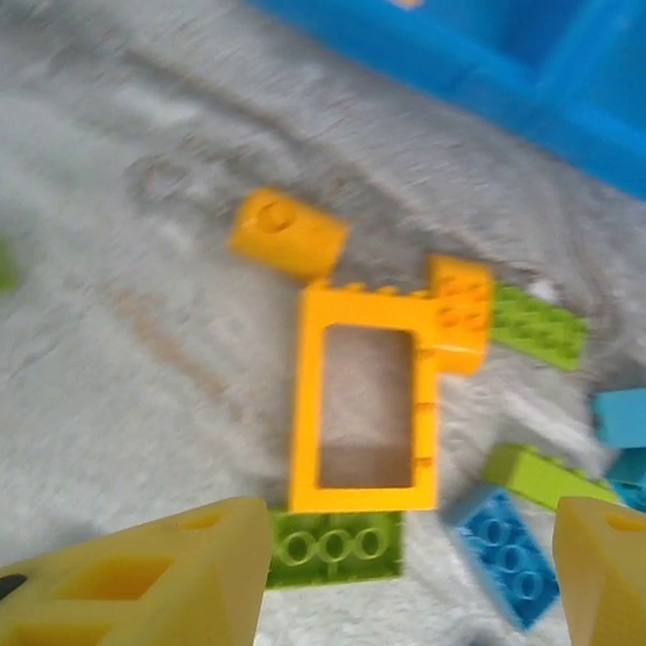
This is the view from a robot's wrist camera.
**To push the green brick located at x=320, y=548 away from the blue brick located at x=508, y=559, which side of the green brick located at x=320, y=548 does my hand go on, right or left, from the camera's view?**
Right.

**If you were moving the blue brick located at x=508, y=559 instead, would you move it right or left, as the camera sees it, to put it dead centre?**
Left.

